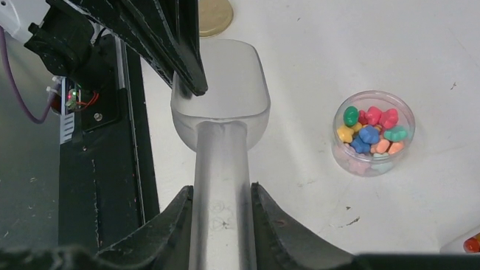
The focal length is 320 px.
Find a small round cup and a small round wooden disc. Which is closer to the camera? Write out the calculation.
Small round cup: at (362, 164), depth ≈ 36.6 cm
Small round wooden disc: at (214, 4), depth ≈ 54.1 cm
Compare the depths: 36.6 < 54.1
Closer to the camera: small round cup
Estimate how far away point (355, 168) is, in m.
0.375
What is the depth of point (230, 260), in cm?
11.1
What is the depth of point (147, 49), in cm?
19.3
